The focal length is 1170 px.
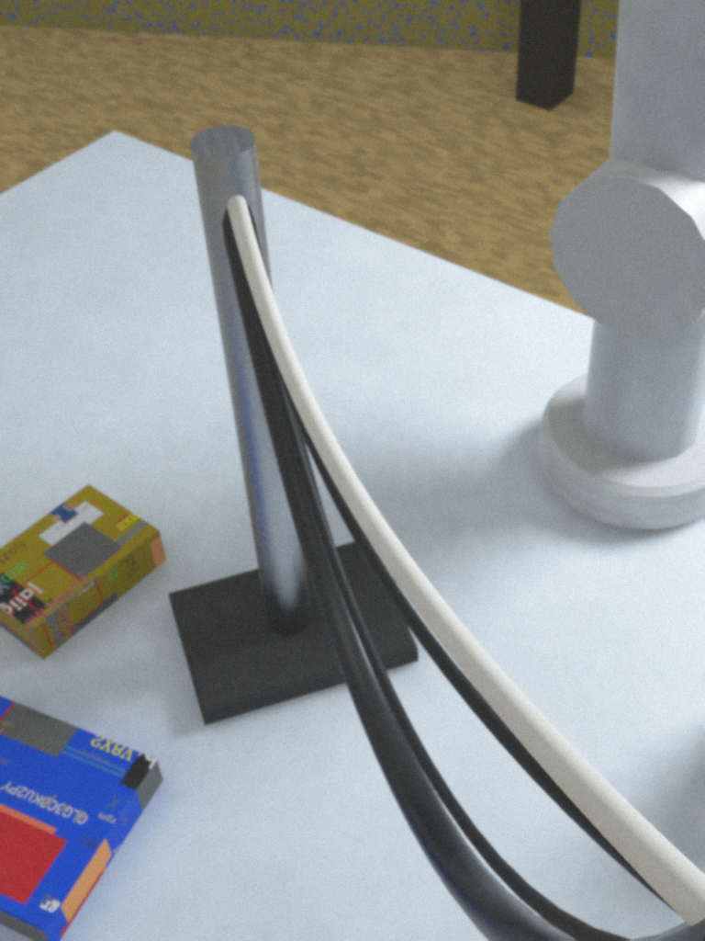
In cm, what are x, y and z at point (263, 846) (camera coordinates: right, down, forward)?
(-4.3, 18.1, 56.2)

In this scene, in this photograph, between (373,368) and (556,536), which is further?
(373,368)

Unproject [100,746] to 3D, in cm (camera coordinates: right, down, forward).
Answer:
(-12.5, 13.7, 58.3)

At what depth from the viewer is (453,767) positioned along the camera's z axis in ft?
1.93

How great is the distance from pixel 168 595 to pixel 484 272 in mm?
1856

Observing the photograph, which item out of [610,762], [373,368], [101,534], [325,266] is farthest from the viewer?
[325,266]

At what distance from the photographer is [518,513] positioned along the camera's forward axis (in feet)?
2.33

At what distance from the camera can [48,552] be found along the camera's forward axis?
2.197ft

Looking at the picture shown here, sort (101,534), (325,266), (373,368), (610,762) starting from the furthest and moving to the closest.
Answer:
1. (325,266)
2. (373,368)
3. (101,534)
4. (610,762)

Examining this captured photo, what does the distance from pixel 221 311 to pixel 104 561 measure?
0.744ft

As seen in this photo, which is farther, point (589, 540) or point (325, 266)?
point (325, 266)

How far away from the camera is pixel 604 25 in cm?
302.8

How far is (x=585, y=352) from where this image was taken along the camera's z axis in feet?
2.69

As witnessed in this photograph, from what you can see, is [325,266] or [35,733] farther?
[325,266]

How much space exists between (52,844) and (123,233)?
555 mm

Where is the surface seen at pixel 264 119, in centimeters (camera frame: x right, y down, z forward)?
(-22.0, -88.2, 294.0)

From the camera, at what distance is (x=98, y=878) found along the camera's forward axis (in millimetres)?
552

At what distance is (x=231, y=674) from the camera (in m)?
0.62

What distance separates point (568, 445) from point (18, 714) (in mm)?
347

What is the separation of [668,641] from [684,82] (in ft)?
0.95

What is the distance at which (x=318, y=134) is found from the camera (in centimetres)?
286.9

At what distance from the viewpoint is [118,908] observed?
0.54 m

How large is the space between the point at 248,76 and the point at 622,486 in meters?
2.69
